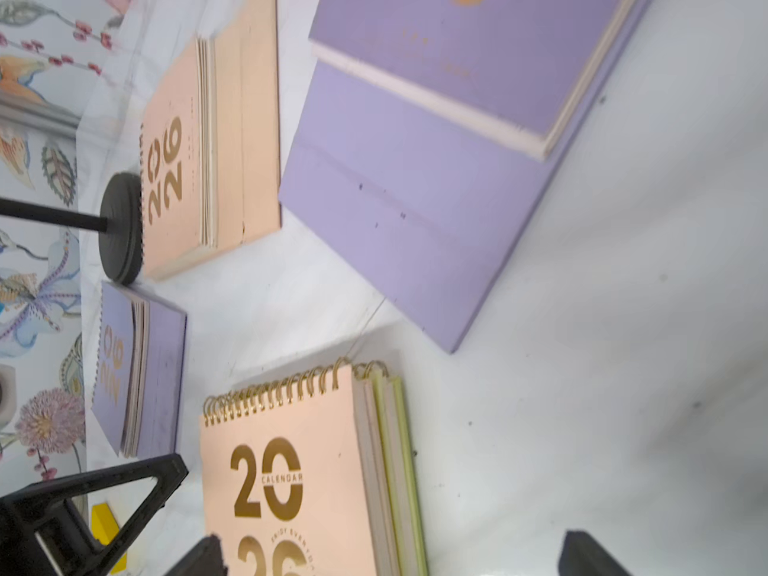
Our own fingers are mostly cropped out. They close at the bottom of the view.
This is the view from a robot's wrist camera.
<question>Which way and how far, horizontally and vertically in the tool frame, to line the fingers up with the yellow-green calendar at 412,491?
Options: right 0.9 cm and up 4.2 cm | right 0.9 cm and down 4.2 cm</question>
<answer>right 0.9 cm and down 4.2 cm</answer>
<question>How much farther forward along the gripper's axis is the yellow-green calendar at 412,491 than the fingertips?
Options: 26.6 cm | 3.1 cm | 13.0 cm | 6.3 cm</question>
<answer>6.3 cm</answer>
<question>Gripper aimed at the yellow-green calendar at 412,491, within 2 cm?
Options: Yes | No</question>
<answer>No</answer>
